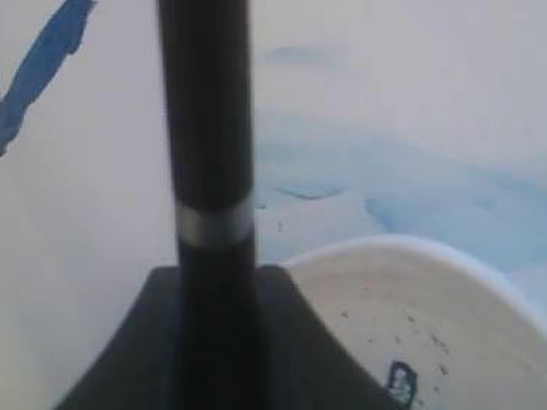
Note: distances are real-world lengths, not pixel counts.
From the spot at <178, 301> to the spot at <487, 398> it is 10.3 centimeters.
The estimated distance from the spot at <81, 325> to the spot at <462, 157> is 22.2 centimeters.
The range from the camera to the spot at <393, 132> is 18.1 centimeters.
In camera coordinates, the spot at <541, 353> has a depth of 16.9 centimeters.
